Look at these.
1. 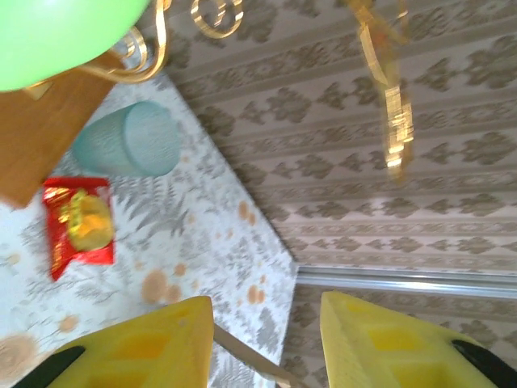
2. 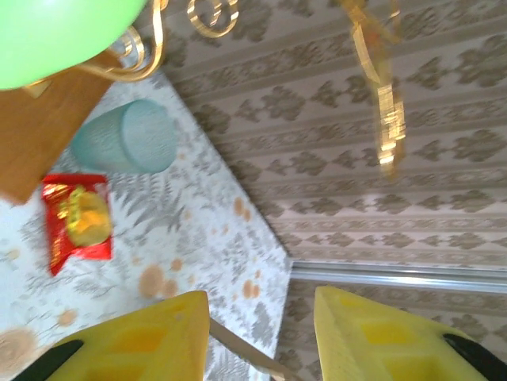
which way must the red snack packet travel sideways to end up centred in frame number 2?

right

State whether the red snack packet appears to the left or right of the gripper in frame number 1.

left

